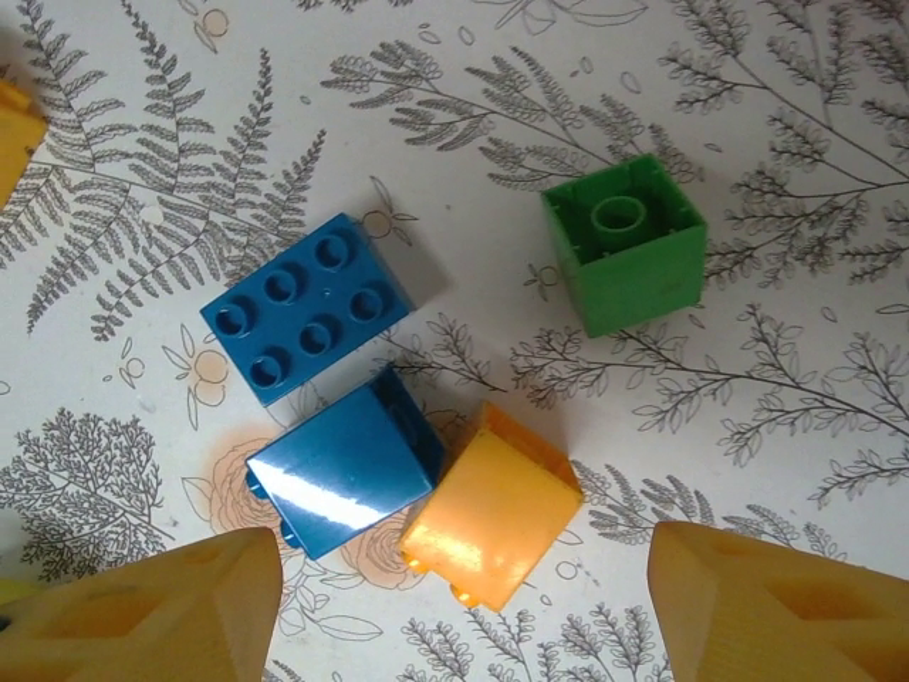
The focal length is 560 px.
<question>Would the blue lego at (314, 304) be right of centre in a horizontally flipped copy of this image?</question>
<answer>Yes</answer>
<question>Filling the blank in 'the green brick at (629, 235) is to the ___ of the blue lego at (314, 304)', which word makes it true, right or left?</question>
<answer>Right</answer>
